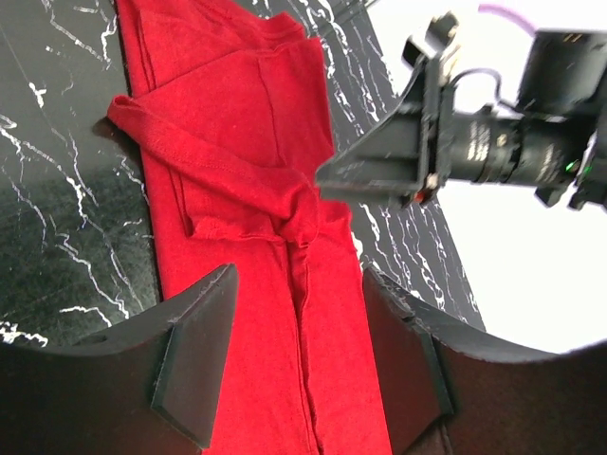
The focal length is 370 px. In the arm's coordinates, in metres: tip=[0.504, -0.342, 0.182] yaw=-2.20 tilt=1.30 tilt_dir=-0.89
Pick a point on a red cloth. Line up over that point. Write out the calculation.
Red cloth: at (226, 113)
Where the gripper would land: (141, 310)
Gap right in the picture ≈ 0.042 m
Gap up in the picture ≈ 0.178 m
Picture right, in the arm's axes = (cos(yaw), sin(yaw)) = (cos(-2.20), sin(-2.20)) = (-0.589, -0.808)
Picture up, in the arm's axes = (-sin(yaw), cos(yaw)) = (0.808, -0.589)
Move = gap right × picture right + gap up × picture up = 0.042 × (-0.589, -0.808) + 0.178 × (0.808, -0.589) = (0.119, -0.139) m
Goal = tip + move = (0.504, -0.342) + (0.119, -0.139) = (0.623, -0.481) m
Distance to move = √(0.119² + (-0.139)²) = 0.183 m
Lined up before the move (within 0.02 m)? 0.183 ≥ 0.02, so no
